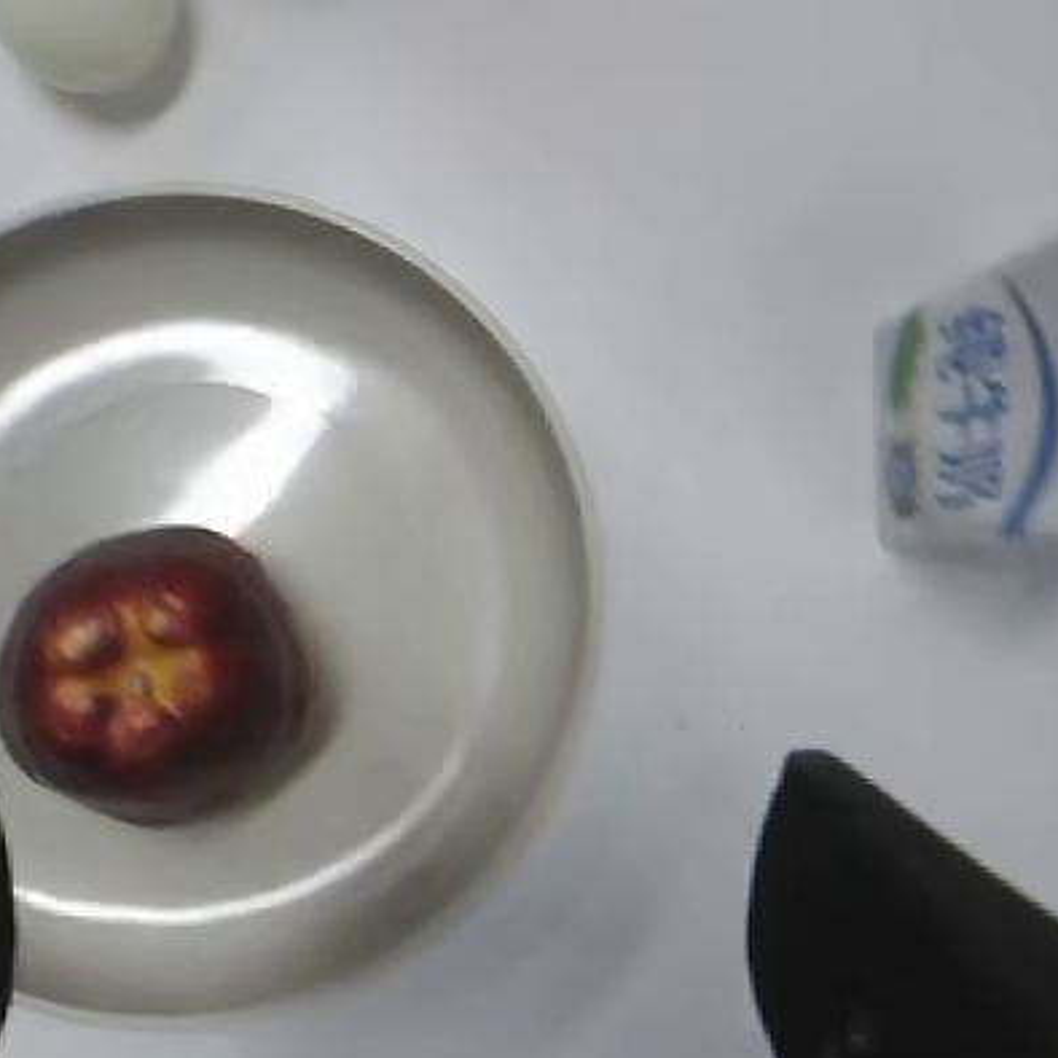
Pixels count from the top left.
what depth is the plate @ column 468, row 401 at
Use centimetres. about 33 centimetres
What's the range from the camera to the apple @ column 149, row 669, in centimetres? about 28 centimetres
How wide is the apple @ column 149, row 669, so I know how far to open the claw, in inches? about 3 inches
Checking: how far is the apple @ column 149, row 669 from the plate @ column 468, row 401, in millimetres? about 106 millimetres
